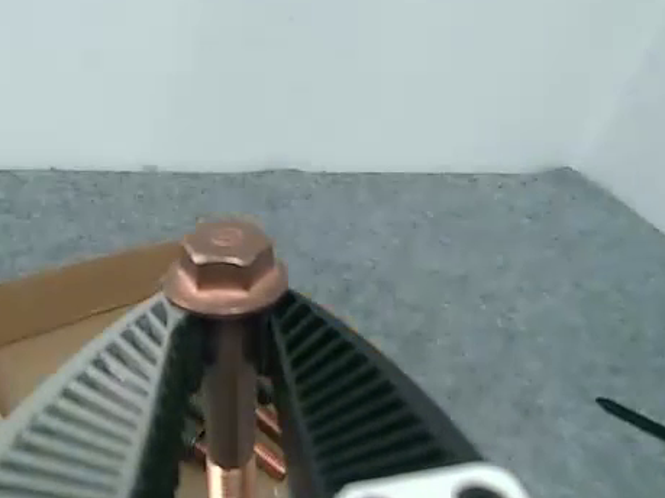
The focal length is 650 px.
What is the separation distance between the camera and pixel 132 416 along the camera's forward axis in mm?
92

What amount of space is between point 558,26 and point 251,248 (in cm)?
61.7

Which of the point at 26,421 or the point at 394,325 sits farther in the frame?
the point at 394,325

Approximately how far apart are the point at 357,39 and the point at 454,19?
97 mm

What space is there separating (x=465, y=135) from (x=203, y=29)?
1.028ft

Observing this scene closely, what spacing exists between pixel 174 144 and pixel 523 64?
0.357 metres

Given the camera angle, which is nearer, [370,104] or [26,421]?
[26,421]

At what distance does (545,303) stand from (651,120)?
330 mm

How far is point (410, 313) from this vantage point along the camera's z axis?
0.491 m

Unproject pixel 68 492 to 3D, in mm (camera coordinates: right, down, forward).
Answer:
(-32, 30, 79)

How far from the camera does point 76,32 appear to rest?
17.70 inches

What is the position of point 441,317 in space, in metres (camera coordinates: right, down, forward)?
(0.081, 0.051, 0.496)

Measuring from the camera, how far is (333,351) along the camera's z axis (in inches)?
4.21

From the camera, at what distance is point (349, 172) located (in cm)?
64.4

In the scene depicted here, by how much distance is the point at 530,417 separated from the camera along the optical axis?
0.437 meters

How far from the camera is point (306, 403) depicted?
97 mm

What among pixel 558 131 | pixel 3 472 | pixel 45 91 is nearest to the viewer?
pixel 3 472

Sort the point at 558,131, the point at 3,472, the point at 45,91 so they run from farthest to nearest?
1. the point at 558,131
2. the point at 45,91
3. the point at 3,472

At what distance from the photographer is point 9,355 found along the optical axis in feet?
1.097

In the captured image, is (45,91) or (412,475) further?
(45,91)

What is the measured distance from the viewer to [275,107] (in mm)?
563

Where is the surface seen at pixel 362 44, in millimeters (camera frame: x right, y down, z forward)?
(26, -177, 558)

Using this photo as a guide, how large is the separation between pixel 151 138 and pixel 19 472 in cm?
47.8
